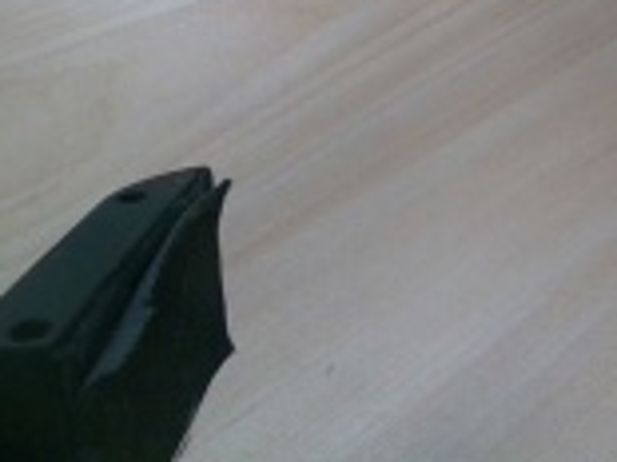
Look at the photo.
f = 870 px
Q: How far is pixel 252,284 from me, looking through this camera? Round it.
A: Around 18 cm.
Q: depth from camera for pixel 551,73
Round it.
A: Around 21 cm.
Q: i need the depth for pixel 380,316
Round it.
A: Around 17 cm.
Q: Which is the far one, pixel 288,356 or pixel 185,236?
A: Pixel 288,356.
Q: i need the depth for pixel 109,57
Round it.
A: Around 21 cm.
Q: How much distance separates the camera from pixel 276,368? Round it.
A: Around 17 cm.
